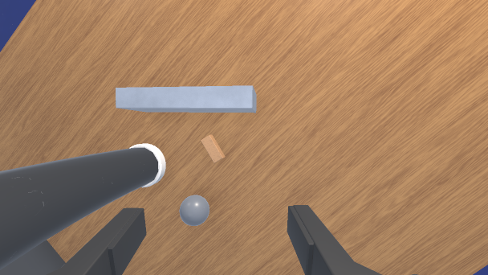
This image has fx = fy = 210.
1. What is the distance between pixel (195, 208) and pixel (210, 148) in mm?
~113 mm
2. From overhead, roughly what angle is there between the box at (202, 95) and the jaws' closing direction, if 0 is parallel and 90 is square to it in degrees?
~2°
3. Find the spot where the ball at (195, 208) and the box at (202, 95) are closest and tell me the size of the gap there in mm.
~161 mm
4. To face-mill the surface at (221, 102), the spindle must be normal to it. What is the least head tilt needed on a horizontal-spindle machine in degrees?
~90°
